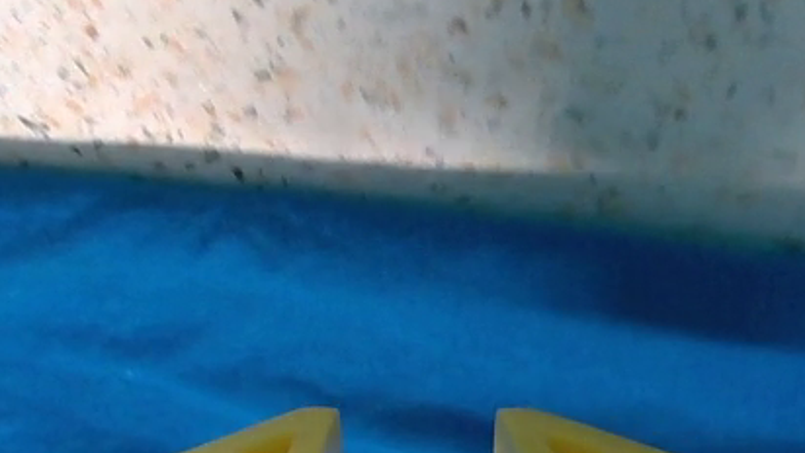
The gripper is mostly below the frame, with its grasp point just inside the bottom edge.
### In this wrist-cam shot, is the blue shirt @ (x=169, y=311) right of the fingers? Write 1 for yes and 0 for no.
0

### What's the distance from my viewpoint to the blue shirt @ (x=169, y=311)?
Measured from the camera, the blue shirt @ (x=169, y=311) is 0.137m away.

